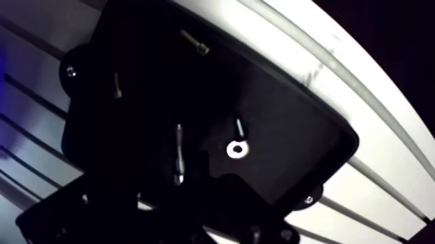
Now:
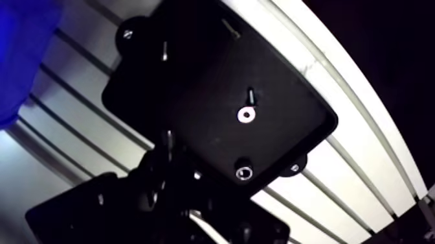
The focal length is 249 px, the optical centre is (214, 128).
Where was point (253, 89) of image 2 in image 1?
[241, 117]
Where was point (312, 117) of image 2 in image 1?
[325, 138]
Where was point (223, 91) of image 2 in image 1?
[202, 123]
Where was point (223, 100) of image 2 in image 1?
[204, 134]
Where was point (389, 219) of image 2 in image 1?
[421, 224]
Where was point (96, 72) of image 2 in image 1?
[53, 118]
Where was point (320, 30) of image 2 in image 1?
[322, 22]
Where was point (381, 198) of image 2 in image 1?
[412, 206]
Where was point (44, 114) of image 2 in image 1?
[19, 166]
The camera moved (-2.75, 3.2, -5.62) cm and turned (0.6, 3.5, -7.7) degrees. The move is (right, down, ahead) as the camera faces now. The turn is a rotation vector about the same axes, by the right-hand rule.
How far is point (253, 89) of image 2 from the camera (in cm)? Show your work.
In image 1: (241, 117)
Lens distortion: small
Corrected for the turn = (241, 117) rotated by (-0.6, -3.5, 7.7) degrees = (227, 122)
Shift in y = 122 - 89 = 33 px
Pixels from centre = 122 - 128 = -6 px
Depth = (focal length * move down - pixels from centre * move ahead) / shift = (249 * 3.2 - (-6) * (-5.62)) / 33 = (796.8 - 33.72) / 33 = 763.08 / 33 = 23.1 cm
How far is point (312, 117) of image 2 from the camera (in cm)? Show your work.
In image 1: (325, 138)
Lens distortion: too large to triangulate
Estimated depth ≈ 24.3 cm
